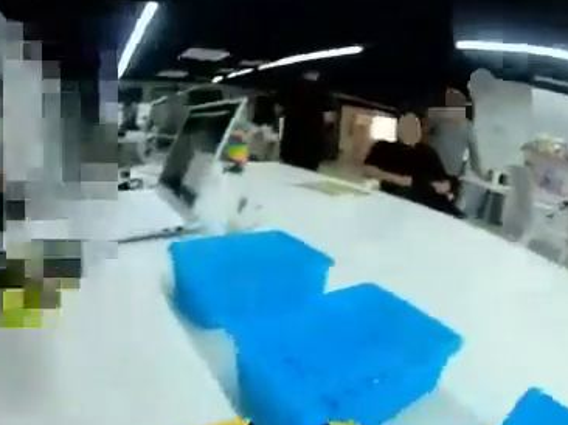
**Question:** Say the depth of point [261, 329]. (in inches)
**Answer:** 9.8 in

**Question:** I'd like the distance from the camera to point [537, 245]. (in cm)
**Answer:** 183.0 cm

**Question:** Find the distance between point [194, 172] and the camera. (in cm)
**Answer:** 62.2 cm

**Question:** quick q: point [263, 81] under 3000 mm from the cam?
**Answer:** no

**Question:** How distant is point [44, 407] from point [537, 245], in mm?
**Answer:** 2608 mm

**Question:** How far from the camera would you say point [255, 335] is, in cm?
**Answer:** 24.2 cm

